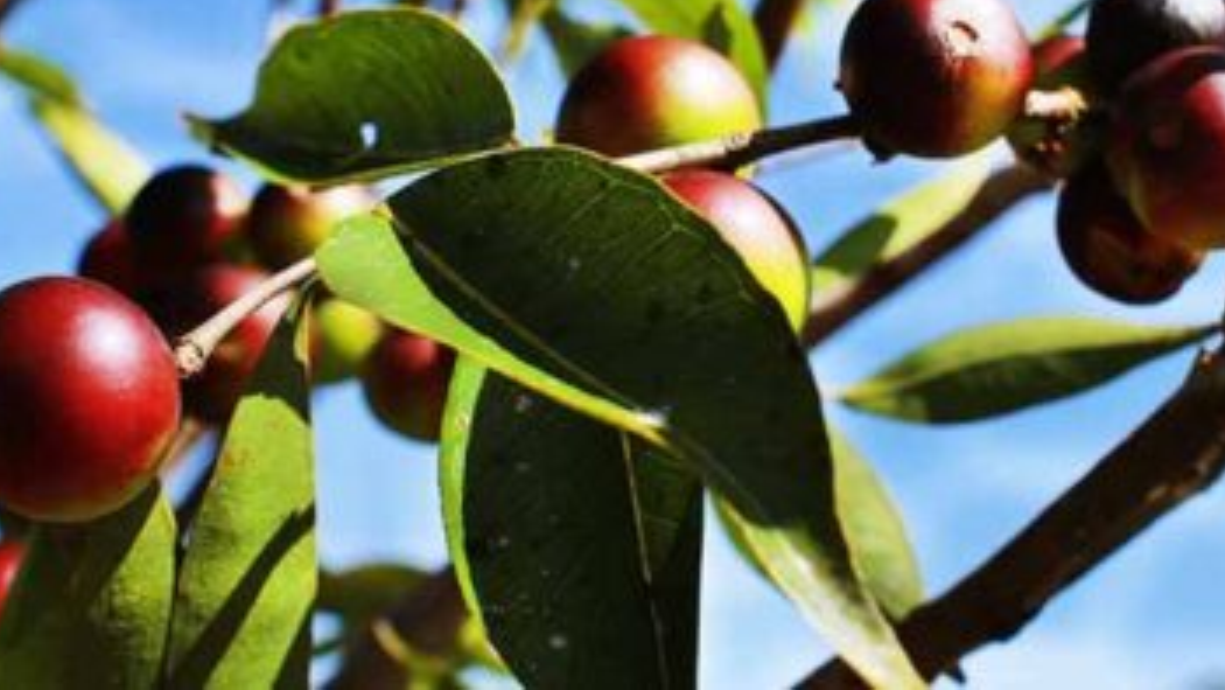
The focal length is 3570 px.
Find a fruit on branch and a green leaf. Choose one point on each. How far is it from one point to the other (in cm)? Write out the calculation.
Fruit on branch: pixel (57, 397), depth ~ 34.2 cm
Green leaf: pixel (1013, 366), depth ~ 48.4 cm
Difference in the image plane ~ 10.7 cm
Depth difference = 48.4 - 34.2 = 14.2 cm
Total distance = sqrt(difference in the image plane**2 + depth difference**2) = sqrt(10.7**2 + 14.2**2) = 17.8 cm
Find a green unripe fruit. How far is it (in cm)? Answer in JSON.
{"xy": [656, 96], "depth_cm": 40.7}
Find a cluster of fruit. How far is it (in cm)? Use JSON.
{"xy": [1135, 117], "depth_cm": 38.4}
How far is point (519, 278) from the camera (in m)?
0.351
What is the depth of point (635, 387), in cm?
33.5
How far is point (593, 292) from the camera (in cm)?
34.6
